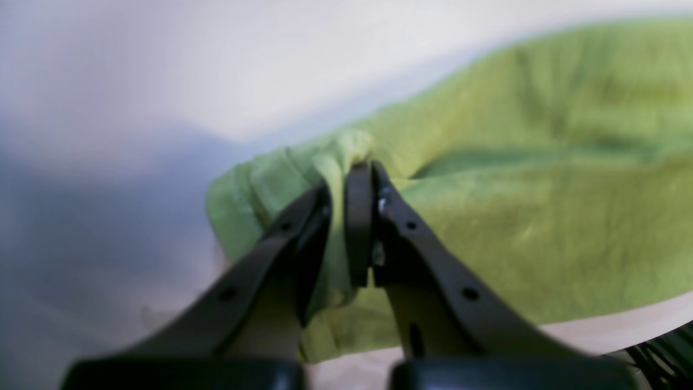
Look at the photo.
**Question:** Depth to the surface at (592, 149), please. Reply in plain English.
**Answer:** That's 14.9 cm.

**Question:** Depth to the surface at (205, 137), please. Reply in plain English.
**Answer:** That's 17.2 cm.

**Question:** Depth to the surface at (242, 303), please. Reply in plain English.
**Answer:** That's 6.0 cm.

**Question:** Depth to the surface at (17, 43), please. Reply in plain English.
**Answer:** That's 16.2 cm.

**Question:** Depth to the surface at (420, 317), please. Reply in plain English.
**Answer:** That's 7.5 cm.

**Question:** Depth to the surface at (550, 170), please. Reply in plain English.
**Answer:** That's 14.8 cm.

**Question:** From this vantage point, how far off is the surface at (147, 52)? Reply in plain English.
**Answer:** 16.3 cm.

